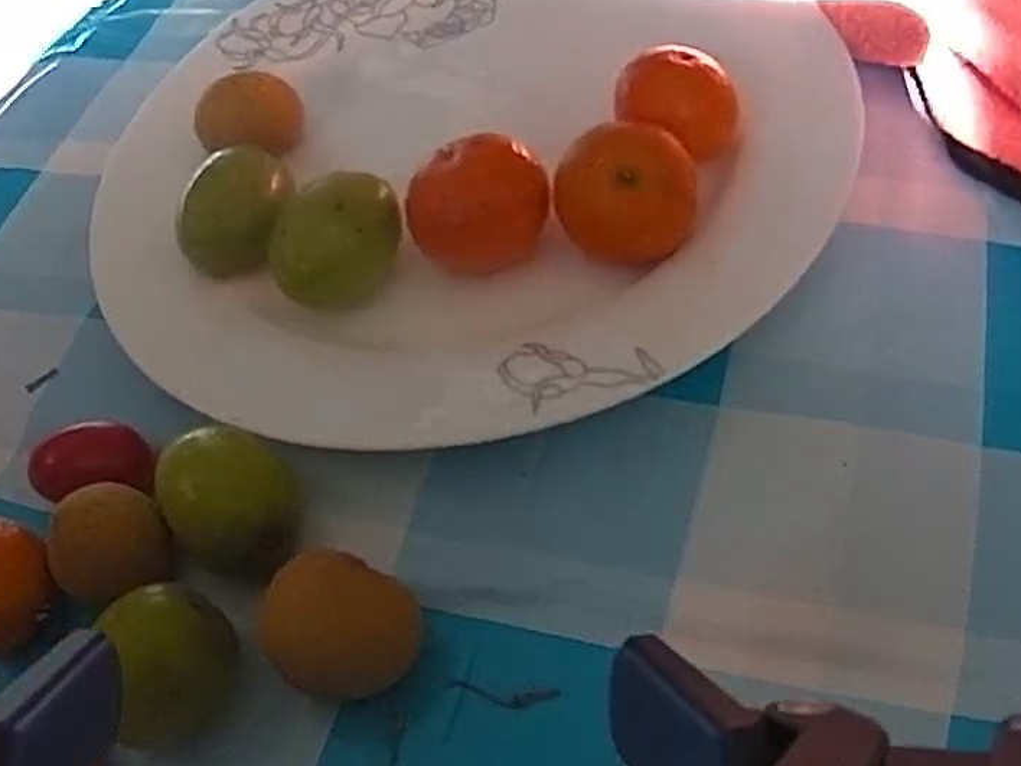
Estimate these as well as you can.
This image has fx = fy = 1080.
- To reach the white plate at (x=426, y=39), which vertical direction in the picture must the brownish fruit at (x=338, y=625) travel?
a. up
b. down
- a
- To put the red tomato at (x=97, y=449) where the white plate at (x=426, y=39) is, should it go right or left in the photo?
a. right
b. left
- a
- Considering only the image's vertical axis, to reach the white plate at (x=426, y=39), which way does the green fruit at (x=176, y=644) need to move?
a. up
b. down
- a
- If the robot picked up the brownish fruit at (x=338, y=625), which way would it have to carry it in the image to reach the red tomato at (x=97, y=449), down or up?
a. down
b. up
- b
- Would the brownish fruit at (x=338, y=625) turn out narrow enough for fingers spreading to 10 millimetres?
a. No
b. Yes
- a
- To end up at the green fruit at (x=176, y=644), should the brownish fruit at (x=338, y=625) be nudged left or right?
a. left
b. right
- a
